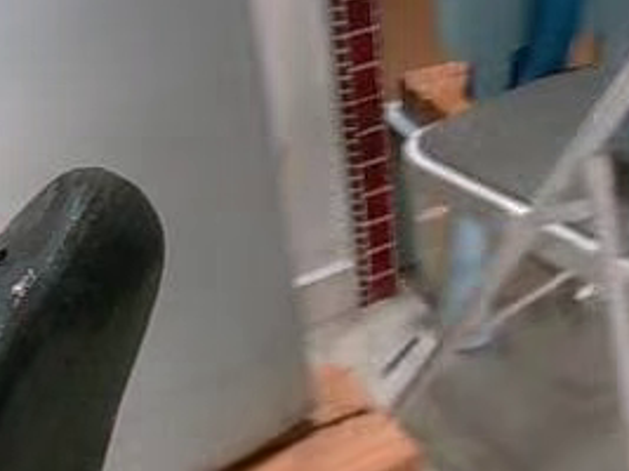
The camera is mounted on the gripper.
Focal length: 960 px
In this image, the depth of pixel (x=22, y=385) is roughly 2.8in.
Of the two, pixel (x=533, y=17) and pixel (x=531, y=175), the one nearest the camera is pixel (x=531, y=175).
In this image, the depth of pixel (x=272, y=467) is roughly 38.1in.
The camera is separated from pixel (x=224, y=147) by 32.5in.
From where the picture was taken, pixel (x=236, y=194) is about 33.4in away.
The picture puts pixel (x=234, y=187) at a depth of 33.3in.
